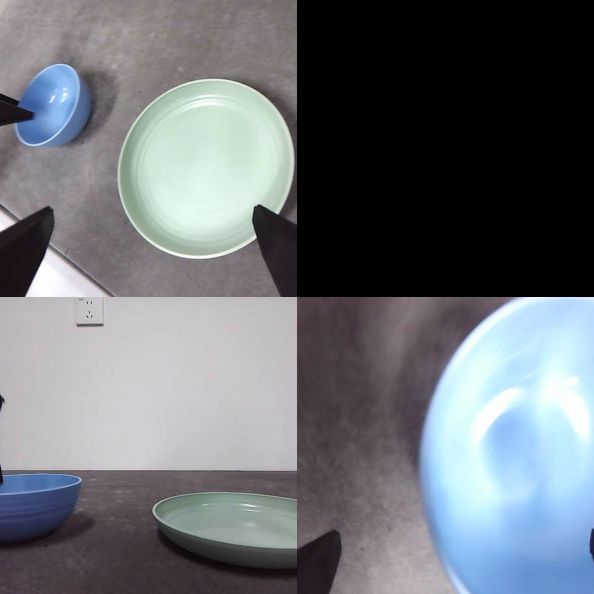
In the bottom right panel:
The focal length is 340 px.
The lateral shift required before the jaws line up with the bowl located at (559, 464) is 4.9 cm to the right.
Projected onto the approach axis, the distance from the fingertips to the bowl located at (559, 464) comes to 6.6 cm.
